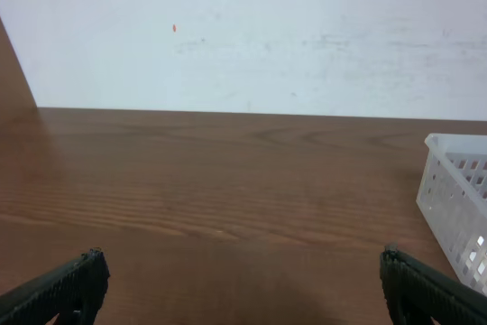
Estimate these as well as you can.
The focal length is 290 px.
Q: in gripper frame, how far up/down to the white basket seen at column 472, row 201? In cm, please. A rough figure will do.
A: 7 centimeters down.
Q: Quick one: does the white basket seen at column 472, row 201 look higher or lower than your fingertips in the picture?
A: Higher.
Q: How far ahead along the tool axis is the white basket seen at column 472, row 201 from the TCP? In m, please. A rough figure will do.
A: ~0.14 meters.
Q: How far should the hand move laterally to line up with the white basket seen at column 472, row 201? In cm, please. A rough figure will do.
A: 20 centimeters right.
